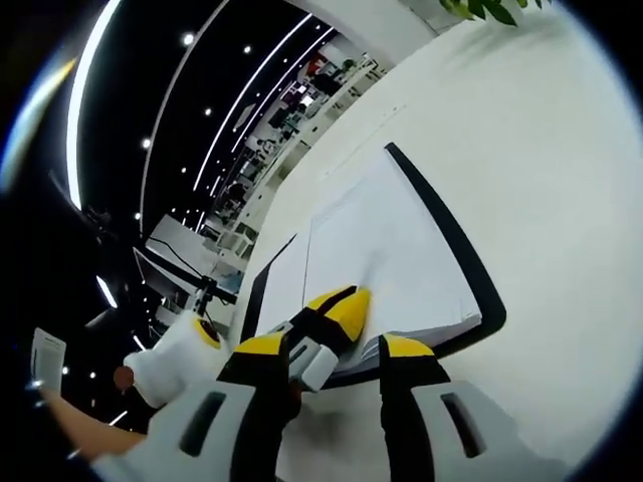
**Question:** In this image, is the point at (303, 424) over 6.9 centimeters away from the camera?
a: No
b: Yes
**Answer:** b

**Question:** What's the z-distance of the point at (229, 149) from the camera?
a: 507.7 centimeters
b: 1835.0 centimeters
c: 3488.6 centimeters
d: 965.2 centimeters
**Answer:** a

**Question:** Guess how far the point at (329, 360) is from the lens.
a: 5.0 centimeters
b: 8.0 centimeters
c: 20.3 centimeters
d: 12.8 centimeters
**Answer:** d

**Question:** Estimate the camera's range to the point at (460, 229).
a: 14.5 centimeters
b: 30.3 centimeters
**Answer:** a

**Question:** Depth to the point at (465, 373), please.
a: 6.1 centimeters
b: 9.1 centimeters
**Answer:** b

**Question:** Is the point at (357, 65) in front of the point at (423, 238), as seen from the camera?
a: No
b: Yes
**Answer:** a

